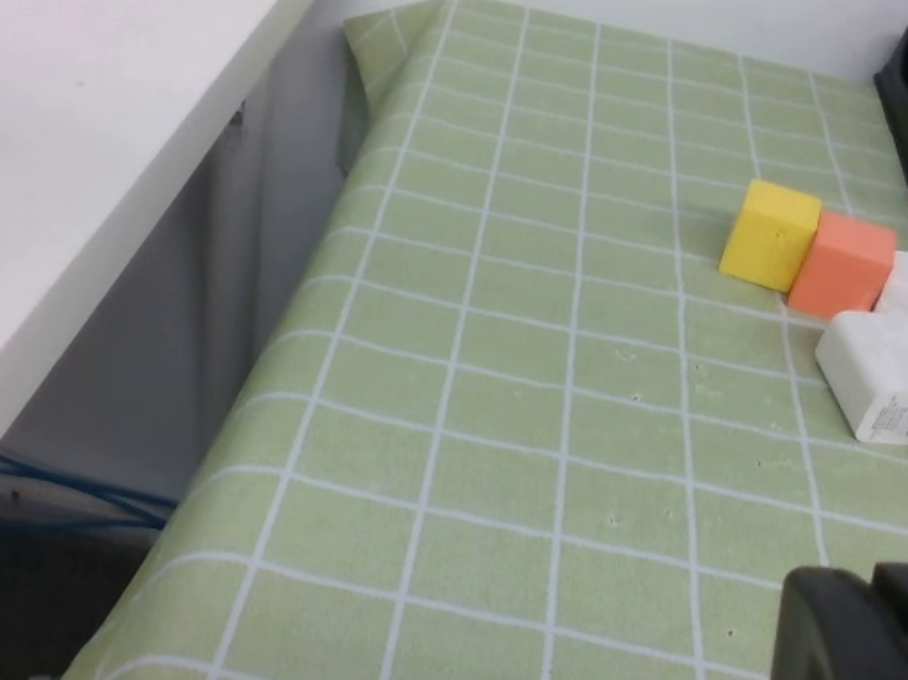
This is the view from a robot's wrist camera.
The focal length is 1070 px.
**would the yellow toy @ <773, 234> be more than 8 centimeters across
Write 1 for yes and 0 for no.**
0

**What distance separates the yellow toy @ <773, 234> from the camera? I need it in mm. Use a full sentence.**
Relative to the camera, the yellow toy @ <773, 234> sits at a depth of 497 millimeters.

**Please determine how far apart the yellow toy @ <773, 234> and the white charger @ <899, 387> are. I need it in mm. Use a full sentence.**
A straight line from the yellow toy @ <773, 234> to the white charger @ <899, 387> would be 105 millimeters long.

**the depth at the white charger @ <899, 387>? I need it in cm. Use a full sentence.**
Along the camera's viewing axis, the white charger @ <899, 387> is 42.3 centimeters out.

